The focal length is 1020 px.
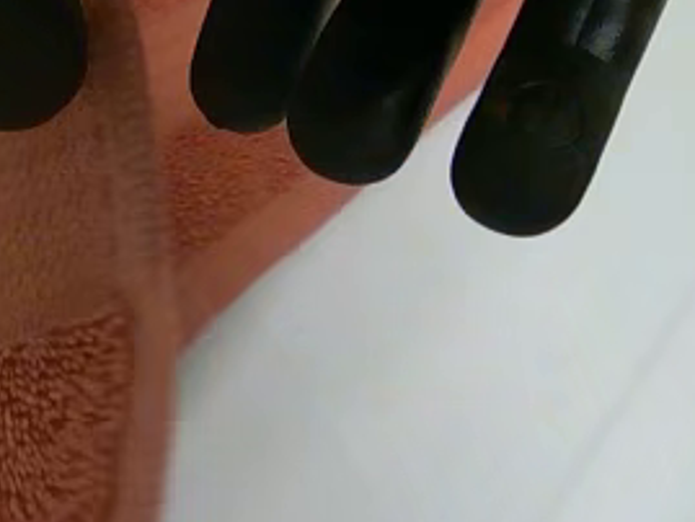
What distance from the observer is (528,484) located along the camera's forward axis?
1.001 feet

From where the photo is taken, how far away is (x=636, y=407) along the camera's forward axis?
356 mm

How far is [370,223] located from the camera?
283 mm

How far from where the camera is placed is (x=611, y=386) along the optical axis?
1.144ft

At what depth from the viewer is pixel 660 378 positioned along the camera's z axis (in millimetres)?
372

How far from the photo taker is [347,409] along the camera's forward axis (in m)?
0.26

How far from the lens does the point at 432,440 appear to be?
0.28m

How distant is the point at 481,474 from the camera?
0.29 meters

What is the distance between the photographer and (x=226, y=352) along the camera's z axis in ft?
0.78
